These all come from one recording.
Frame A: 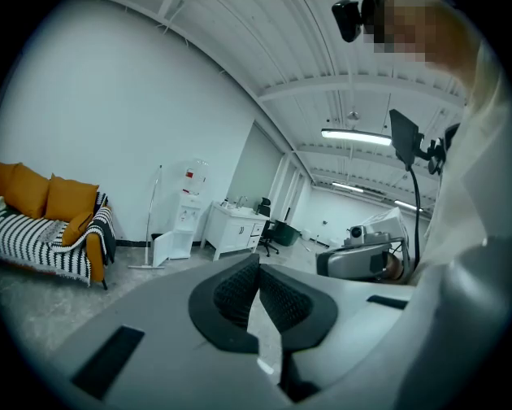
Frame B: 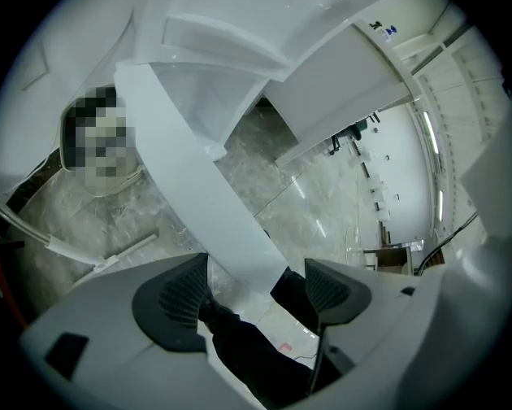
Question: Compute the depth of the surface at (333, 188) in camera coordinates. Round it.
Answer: 1.2 m

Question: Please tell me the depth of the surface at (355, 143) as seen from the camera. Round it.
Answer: 3.6 m

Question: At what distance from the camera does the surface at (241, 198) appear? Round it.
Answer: 0.5 m

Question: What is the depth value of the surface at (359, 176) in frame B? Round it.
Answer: 2.6 m

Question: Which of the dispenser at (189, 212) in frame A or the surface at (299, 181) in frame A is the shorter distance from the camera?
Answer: The dispenser at (189, 212) in frame A

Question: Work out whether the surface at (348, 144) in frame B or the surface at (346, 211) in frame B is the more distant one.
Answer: The surface at (348, 144) in frame B

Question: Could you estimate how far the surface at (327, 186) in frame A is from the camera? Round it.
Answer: 4.9 m

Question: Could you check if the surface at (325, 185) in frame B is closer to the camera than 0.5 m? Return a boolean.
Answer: False

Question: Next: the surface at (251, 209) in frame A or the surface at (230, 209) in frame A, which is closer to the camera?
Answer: The surface at (230, 209) in frame A

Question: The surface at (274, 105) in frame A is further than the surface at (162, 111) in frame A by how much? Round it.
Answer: 1.0 m

